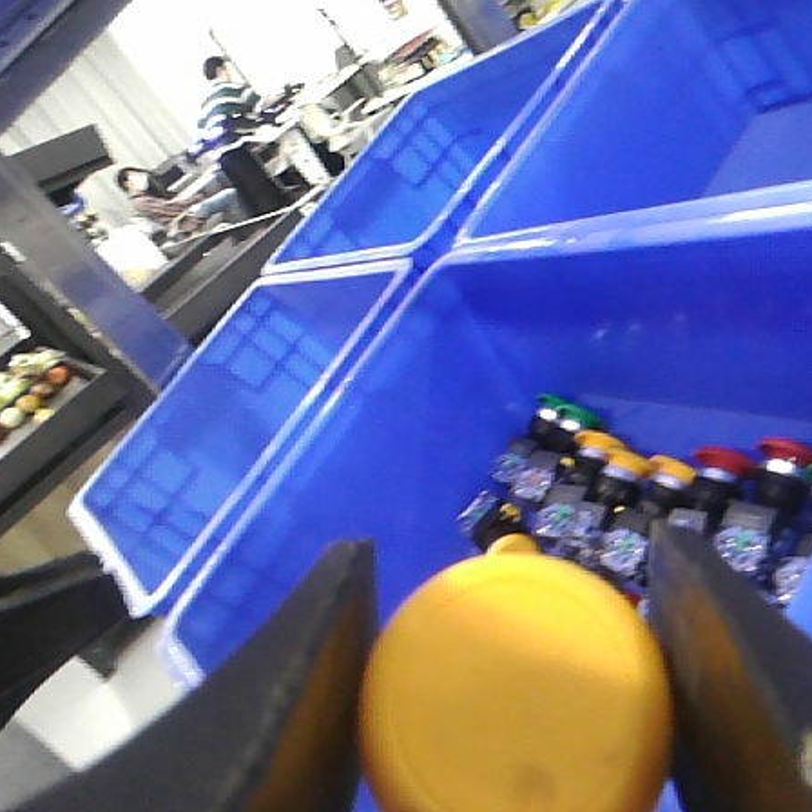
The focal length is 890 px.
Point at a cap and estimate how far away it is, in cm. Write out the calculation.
Pixel: (519, 689)
Endpoints: (367, 669), (666, 669)
Apparent size = 666 − 367 = 299 px
Actual size ≈ 3.5 cm
Distance = focal length × actual size ÷ apparent size = 890 × 3.5 ÷ 299 = 10.4 cm
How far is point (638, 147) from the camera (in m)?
0.746
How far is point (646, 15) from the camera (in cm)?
74.4
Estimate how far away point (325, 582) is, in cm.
9.9
